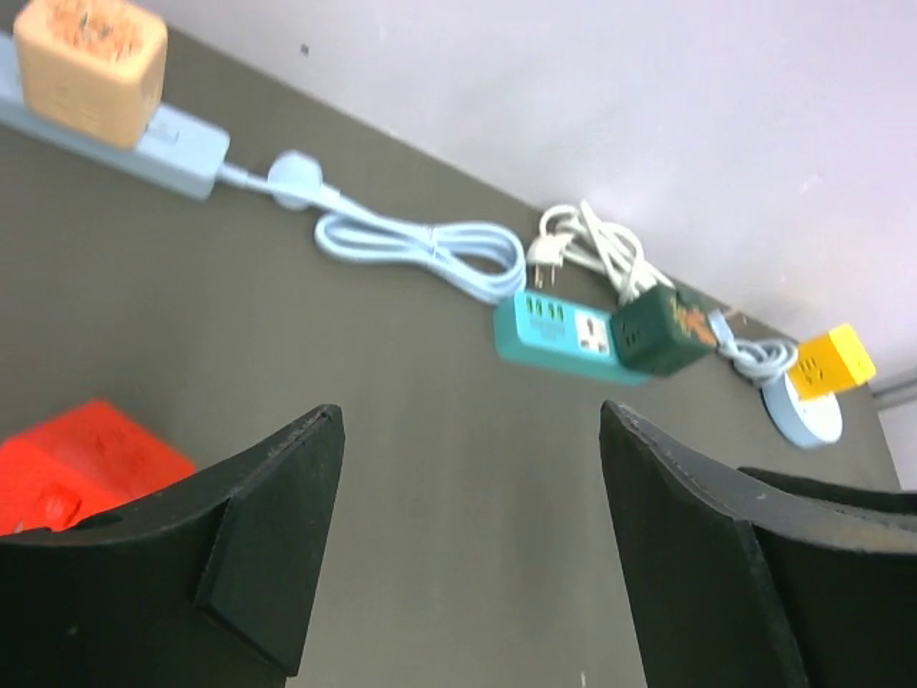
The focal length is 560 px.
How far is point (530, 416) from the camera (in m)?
0.439
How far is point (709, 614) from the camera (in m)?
0.079
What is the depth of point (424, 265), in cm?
43.7
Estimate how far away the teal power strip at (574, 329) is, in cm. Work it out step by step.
Real size ≈ 5.7 cm
Endpoints: (566, 371), (580, 305)
Size in pixels = √((580 − 566)² + (371 − 305)²) = 67 px
Distance = focal length × real size / size in pixels = 560 × 5.7 / 67 = 47.6 cm
